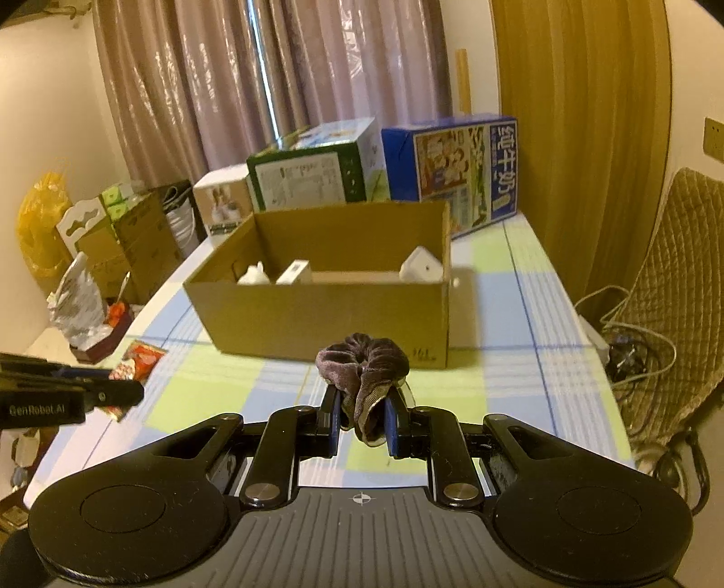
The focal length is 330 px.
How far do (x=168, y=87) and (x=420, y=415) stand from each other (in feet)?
6.421

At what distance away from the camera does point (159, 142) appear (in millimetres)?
1511

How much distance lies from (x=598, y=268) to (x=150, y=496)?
1063 mm

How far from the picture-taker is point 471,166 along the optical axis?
22.57 inches

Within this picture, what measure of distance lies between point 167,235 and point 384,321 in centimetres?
145.4

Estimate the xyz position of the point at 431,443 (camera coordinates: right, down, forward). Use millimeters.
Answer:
(17, 32, 77)

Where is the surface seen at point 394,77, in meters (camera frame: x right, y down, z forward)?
(0.154, -1.060, 1.257)

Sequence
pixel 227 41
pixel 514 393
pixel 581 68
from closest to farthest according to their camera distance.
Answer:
pixel 514 393 → pixel 581 68 → pixel 227 41

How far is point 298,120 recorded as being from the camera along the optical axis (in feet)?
4.515

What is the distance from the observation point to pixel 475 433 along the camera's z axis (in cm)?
8.6

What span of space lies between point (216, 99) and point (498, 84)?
1385 mm

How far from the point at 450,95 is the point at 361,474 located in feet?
4.973

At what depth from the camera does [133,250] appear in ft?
3.736

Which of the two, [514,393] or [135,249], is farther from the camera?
[135,249]

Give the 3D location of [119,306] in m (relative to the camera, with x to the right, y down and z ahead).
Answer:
(-0.933, -0.020, 1.069)

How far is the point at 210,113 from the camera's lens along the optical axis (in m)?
1.369

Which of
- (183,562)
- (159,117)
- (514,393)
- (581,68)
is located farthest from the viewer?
(159,117)

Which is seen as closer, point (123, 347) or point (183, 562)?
point (183, 562)

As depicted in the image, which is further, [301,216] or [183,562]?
[301,216]

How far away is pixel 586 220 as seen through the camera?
0.724m

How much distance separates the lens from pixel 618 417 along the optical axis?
29.7 centimetres

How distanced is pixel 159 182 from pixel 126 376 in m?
2.015

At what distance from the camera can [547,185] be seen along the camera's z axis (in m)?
0.687
